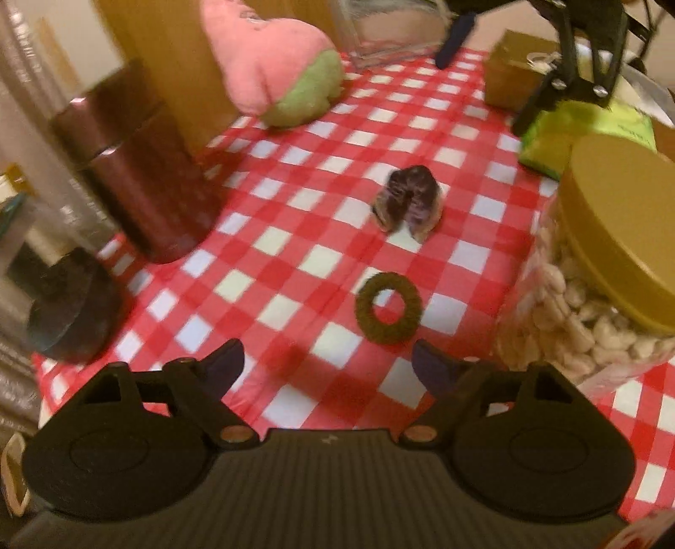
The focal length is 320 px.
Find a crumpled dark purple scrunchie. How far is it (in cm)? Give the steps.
Pixel: (407, 204)
Opposite edges: (383, 185), (438, 220)
Apparent span = √((438 - 383)² + (220 - 185)²) = 65 px
Real span ≈ 5.2 cm
Distance from the camera = focal length × real span / apparent span = 320 × 5.2 / 65 = 25.6 cm
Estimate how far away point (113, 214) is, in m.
0.25
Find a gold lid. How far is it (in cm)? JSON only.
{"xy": [591, 262], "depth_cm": 7.9}
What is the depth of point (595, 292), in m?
0.09
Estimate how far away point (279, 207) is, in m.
0.31
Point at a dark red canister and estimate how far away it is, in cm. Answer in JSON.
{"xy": [144, 169], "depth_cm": 23.3}
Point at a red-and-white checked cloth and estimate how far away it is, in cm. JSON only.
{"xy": [295, 237], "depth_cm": 28.1}
